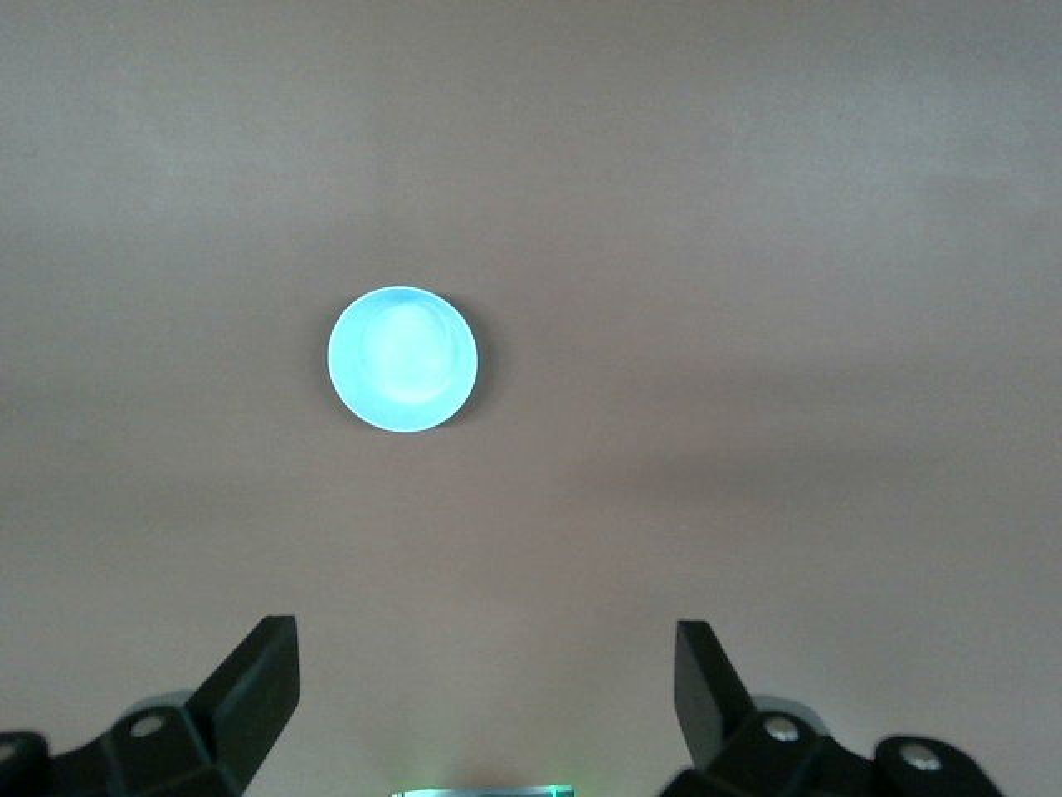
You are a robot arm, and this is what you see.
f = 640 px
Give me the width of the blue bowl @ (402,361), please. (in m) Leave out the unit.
0.124
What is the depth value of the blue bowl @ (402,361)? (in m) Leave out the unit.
0.559
